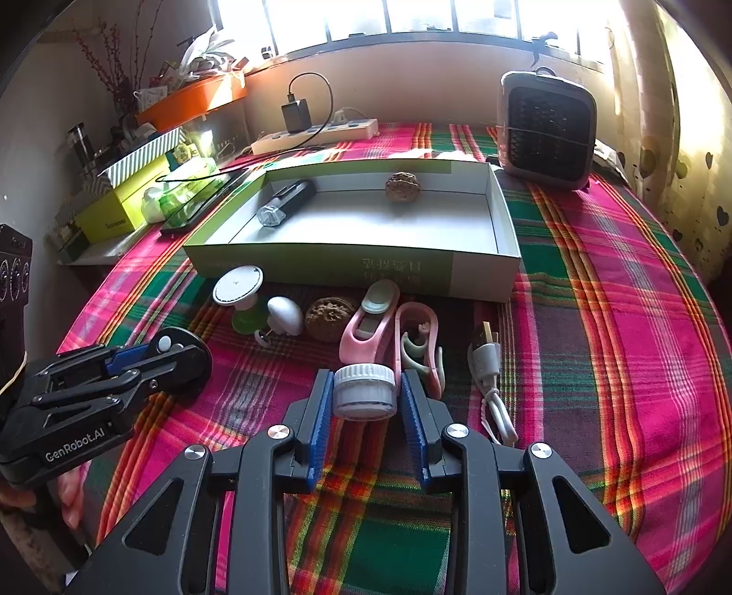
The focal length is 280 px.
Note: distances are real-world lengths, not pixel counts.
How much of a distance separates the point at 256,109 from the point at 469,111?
51.8 cm

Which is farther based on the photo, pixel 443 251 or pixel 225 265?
pixel 225 265

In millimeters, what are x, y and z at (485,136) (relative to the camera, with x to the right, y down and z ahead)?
(220, -309, 408)

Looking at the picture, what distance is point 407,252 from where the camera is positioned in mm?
145

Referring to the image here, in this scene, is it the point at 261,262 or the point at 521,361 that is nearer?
the point at 521,361

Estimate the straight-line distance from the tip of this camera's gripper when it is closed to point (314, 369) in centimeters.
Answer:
3.3

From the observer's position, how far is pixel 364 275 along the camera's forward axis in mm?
166

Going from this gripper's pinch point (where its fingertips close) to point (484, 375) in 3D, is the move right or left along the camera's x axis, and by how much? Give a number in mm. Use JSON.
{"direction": "right", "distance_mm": 54}

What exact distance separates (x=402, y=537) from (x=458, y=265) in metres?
0.134

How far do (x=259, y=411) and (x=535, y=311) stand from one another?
0.170m

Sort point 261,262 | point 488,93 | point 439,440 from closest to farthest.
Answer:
point 439,440
point 261,262
point 488,93

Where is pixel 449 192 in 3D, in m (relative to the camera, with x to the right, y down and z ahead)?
(0.083, -0.112, 0.250)

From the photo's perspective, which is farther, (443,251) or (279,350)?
(279,350)

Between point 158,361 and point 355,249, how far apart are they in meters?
0.126

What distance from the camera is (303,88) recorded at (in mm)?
506

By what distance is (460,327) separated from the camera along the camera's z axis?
0.500 feet

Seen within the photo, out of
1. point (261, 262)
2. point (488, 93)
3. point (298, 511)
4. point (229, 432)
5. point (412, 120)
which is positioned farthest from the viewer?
point (412, 120)

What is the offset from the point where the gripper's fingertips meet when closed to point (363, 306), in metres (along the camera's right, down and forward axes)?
(-0.002, -0.037, 0.014)

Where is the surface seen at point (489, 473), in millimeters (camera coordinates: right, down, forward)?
(32, 43, 58)

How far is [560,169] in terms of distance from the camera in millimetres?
227

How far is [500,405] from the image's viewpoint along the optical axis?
0.355ft

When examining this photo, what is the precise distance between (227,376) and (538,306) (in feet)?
0.639

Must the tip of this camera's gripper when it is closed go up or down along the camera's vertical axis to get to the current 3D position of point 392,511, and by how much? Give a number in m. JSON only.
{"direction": "down", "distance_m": 0.047}

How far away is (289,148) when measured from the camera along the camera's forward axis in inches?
18.26

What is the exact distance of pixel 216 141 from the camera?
505mm

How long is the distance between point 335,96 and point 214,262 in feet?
1.804

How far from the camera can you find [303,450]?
0.236 ft
